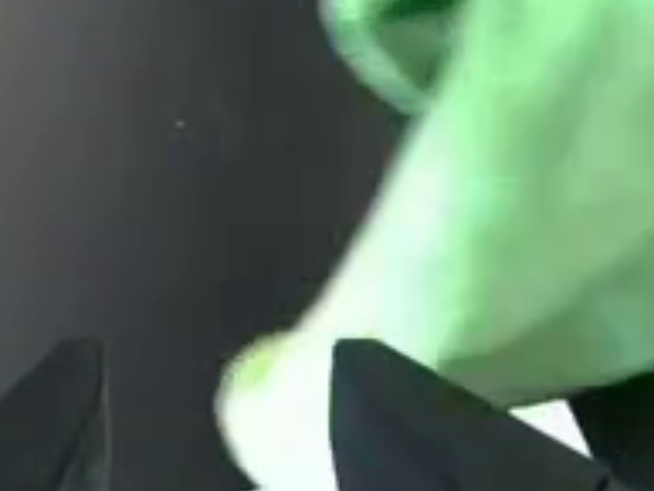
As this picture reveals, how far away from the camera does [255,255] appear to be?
523mm

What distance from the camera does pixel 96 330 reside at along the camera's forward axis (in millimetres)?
528

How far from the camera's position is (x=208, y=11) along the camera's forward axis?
589mm

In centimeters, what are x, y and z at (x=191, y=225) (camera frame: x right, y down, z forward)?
(-6.8, -1.0, 53.8)

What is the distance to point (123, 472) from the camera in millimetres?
496

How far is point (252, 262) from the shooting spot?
52.2 centimetres

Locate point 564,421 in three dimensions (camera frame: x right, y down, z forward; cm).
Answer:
(4.2, 3.2, 21.7)

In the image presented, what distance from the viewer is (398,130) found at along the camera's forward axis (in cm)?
52.9

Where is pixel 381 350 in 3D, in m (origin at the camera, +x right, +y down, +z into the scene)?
(0.005, 0.010, 0.106)

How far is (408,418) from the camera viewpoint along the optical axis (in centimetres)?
8.9

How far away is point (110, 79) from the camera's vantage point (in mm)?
589

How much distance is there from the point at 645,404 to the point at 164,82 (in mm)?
282

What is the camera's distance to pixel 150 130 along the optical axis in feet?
1.861
